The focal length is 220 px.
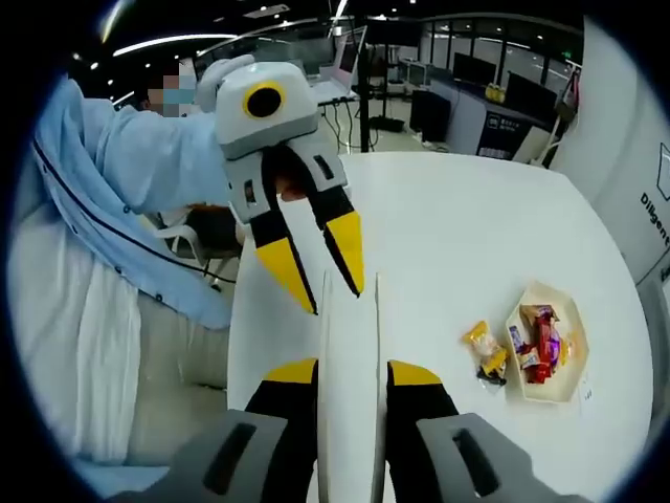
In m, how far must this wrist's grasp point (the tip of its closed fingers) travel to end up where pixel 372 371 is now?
0.153

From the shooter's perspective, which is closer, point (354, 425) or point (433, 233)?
point (354, 425)

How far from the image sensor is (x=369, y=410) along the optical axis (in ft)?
0.742

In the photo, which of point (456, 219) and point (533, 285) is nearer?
point (533, 285)

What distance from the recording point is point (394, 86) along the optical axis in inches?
122.28

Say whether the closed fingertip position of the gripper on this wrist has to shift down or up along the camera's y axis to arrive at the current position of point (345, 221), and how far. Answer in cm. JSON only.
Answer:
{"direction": "up", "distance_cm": 8.1}

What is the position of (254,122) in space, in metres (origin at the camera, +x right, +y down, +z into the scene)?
(-0.065, -0.097, 0.120)

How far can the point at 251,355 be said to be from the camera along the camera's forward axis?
0.881 ft

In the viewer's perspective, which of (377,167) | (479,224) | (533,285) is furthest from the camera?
(377,167)

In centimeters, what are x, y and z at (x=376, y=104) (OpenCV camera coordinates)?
(45.4, -258.7, 292.5)

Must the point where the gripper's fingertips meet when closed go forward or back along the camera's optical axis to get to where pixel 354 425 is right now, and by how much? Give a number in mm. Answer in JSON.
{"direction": "forward", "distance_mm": 88}

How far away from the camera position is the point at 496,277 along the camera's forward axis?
0.319 metres

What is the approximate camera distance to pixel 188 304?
25.7cm

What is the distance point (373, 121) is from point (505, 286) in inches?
106.02

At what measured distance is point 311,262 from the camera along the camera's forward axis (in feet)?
1.157

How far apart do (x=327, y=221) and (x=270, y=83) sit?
10.5cm

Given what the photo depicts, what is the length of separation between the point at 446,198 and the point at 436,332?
0.297 metres

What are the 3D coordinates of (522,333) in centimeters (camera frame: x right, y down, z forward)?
(27.2, 11.1, 25.2)

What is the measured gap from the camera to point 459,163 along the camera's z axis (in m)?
0.521

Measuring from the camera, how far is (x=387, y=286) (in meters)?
0.322

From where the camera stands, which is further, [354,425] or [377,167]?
[377,167]

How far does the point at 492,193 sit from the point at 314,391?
0.572m

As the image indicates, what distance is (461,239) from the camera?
36.7 cm

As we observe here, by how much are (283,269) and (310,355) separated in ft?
0.604

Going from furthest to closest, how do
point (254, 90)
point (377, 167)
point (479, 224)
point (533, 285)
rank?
1. point (377, 167)
2. point (479, 224)
3. point (533, 285)
4. point (254, 90)

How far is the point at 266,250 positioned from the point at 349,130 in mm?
2746

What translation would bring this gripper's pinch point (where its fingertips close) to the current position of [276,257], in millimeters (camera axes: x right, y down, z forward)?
(-55, -58, 2)
